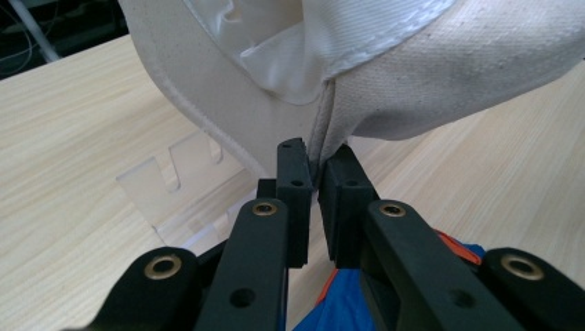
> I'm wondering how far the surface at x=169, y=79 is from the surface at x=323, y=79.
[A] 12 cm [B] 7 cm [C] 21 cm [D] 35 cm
[A] 12 cm
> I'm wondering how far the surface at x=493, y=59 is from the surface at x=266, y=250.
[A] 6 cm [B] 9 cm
[B] 9 cm
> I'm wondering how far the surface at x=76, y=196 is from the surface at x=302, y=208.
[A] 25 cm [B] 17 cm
[A] 25 cm
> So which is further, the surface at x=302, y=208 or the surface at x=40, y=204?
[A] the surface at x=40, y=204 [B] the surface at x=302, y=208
[A] the surface at x=40, y=204
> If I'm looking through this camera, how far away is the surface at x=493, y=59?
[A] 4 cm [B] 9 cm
[B] 9 cm
